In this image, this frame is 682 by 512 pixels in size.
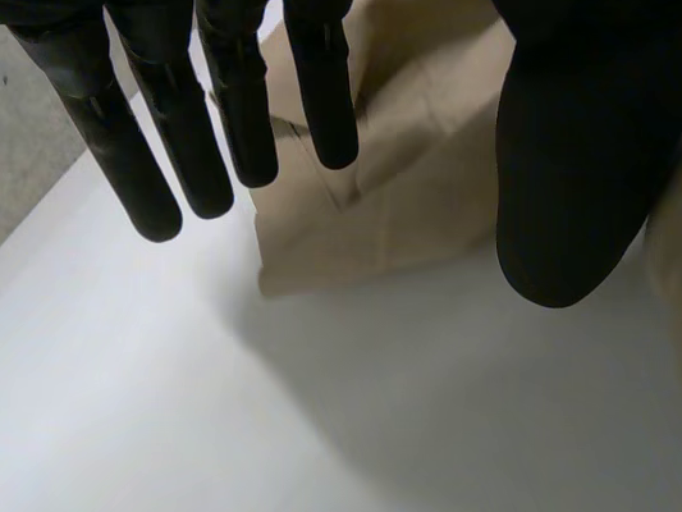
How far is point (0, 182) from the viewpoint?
52.3 centimetres

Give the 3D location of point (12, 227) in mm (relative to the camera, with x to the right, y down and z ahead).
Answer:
(-366, -32, 540)

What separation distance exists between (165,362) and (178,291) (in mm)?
37

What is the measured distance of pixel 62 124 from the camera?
54.1 cm

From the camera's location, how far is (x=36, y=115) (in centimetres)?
52.6

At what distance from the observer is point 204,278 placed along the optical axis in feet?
0.725

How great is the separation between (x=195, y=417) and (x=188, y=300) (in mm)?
59

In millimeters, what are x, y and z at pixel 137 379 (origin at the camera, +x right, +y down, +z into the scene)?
(-87, 53, 207)

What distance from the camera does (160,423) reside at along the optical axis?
0.184 m

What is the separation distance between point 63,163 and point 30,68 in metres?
0.100

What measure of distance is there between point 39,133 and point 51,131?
0.043ft

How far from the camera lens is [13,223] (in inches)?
21.25

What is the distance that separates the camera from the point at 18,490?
211mm

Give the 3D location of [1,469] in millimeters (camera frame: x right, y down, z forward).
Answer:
(-164, 103, 229)

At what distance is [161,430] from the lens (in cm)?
18.2

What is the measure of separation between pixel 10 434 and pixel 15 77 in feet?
1.362

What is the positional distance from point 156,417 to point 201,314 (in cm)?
4.5

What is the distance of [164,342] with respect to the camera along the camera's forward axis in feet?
0.691
